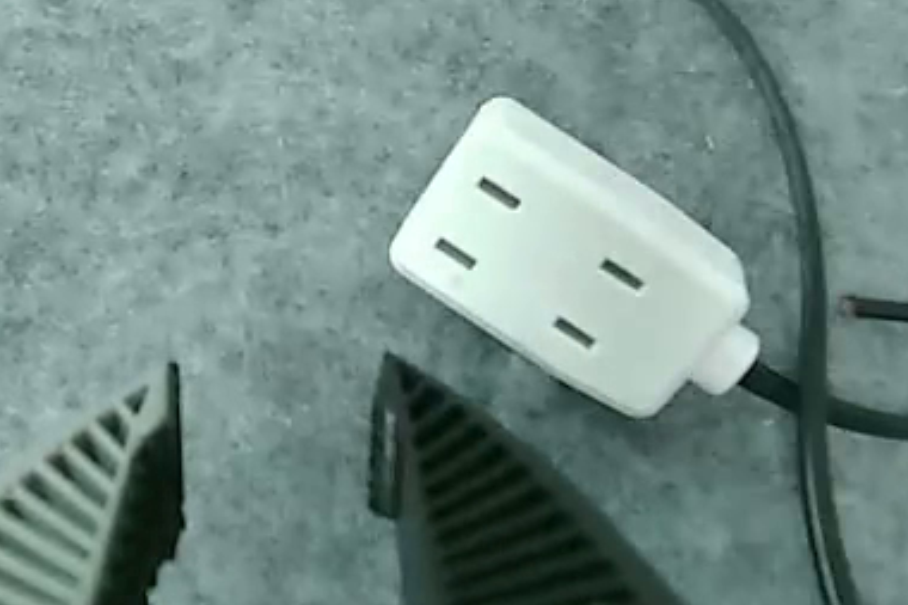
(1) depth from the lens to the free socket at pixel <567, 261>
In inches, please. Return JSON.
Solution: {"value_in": 6.5}
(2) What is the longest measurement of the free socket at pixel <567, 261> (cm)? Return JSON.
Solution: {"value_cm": 5.6}
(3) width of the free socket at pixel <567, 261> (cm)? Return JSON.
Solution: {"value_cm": 3.2}
